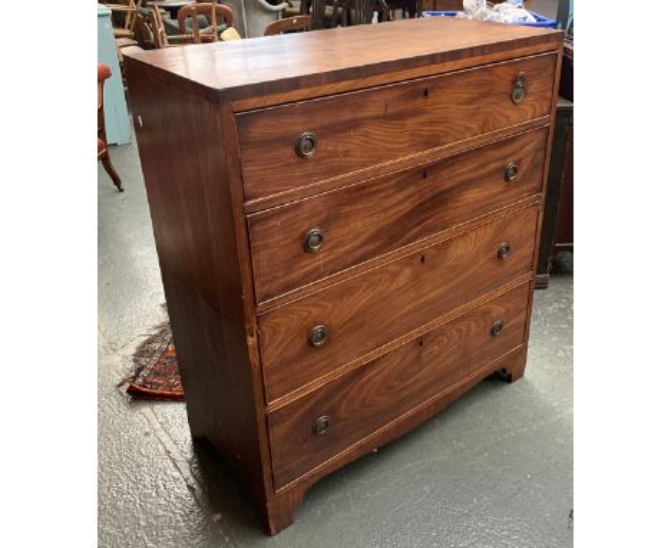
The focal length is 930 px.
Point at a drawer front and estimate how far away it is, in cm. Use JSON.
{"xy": [386, 122], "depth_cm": 217.2}
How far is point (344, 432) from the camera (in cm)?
249.3
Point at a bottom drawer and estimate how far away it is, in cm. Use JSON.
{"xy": [392, 385], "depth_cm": 255.3}
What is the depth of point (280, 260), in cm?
212.2
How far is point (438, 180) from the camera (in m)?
2.36
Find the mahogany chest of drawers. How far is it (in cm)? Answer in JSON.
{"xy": [344, 228], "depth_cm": 221.4}
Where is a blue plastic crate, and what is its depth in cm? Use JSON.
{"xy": [536, 23], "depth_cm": 316.9}
